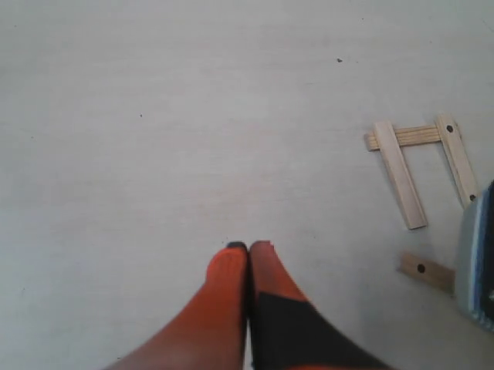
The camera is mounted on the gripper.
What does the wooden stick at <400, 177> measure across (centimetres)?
2.0 centimetres
